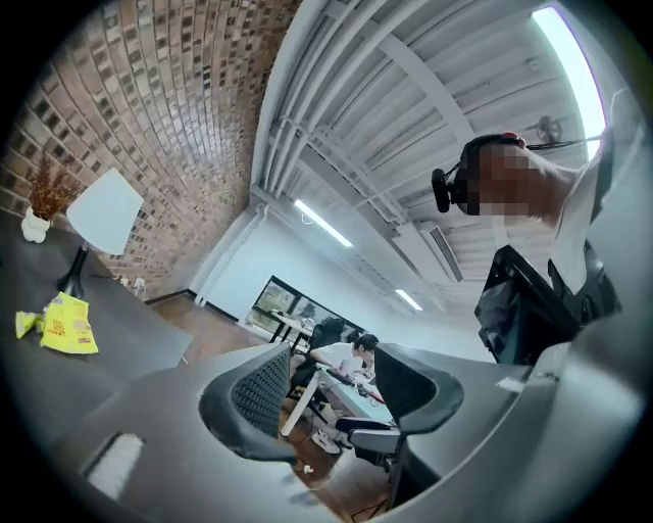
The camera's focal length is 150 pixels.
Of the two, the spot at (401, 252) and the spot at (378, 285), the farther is the spot at (378, 285).
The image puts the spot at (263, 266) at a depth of 318cm.
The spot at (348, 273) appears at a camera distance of 418cm.
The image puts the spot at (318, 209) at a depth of 308cm.
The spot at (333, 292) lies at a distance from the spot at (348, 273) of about 68cm.
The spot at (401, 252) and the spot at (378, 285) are 160cm apart.
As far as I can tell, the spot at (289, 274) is 346cm from the camera.
